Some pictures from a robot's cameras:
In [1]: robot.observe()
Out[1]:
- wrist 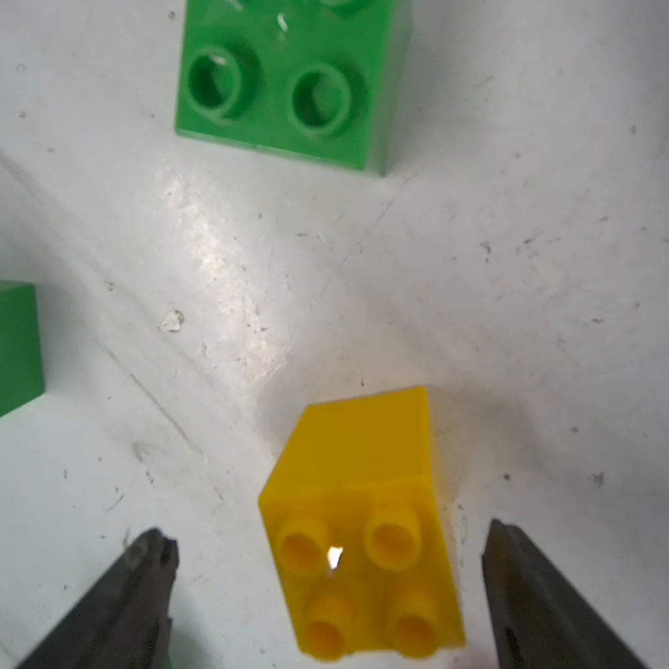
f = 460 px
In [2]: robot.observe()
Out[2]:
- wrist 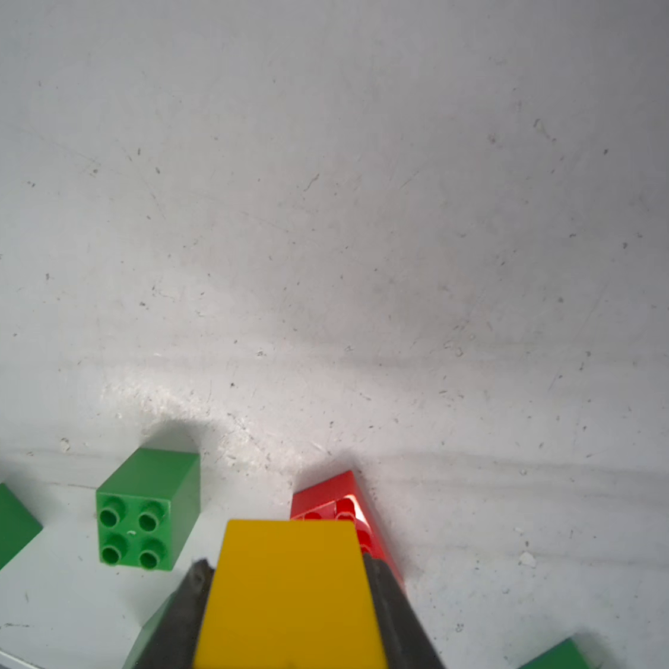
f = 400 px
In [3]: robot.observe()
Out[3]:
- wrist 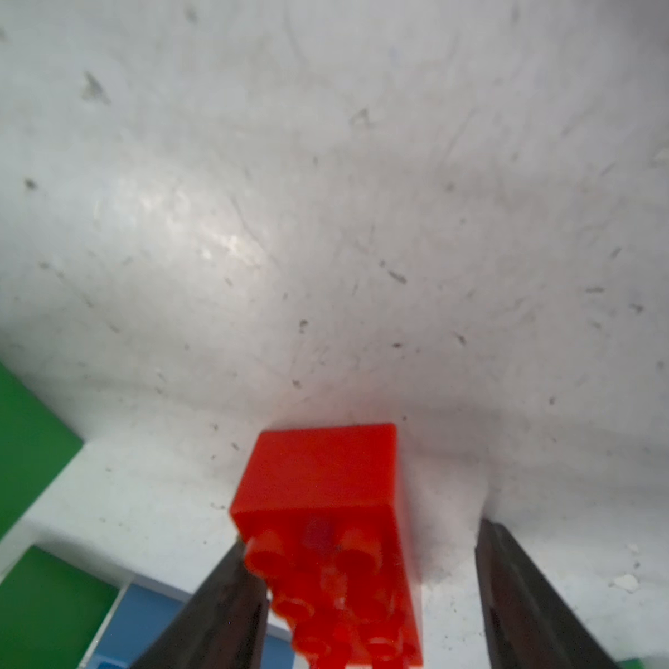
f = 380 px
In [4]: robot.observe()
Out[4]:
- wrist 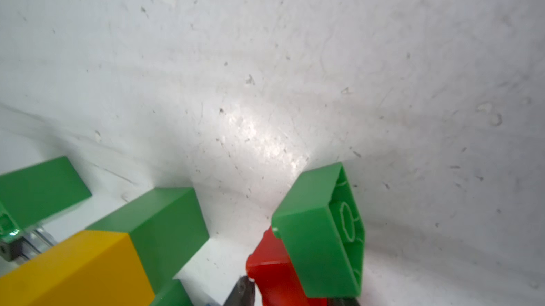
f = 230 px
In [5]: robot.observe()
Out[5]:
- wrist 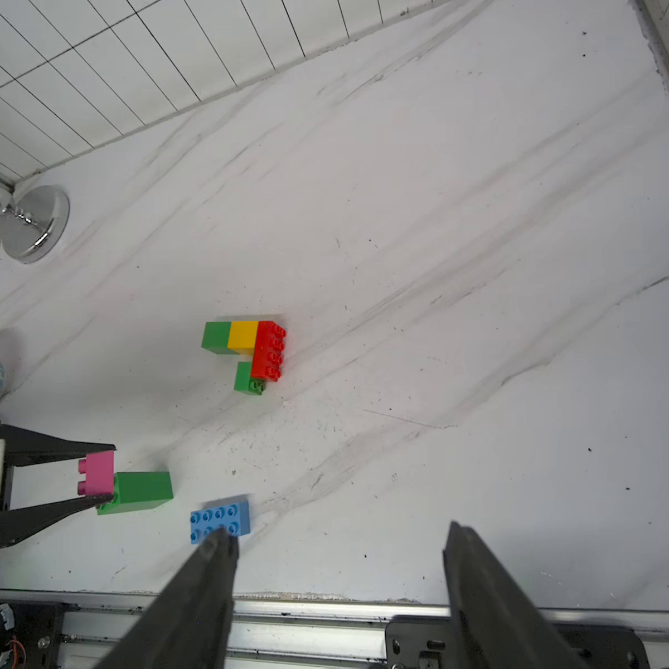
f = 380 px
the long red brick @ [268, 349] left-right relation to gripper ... Left
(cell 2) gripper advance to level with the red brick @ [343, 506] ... 6.6 cm
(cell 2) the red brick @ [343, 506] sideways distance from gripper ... Right 2.2 cm
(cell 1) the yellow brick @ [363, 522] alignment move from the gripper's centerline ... Right 0.6 cm, then up 2.0 cm
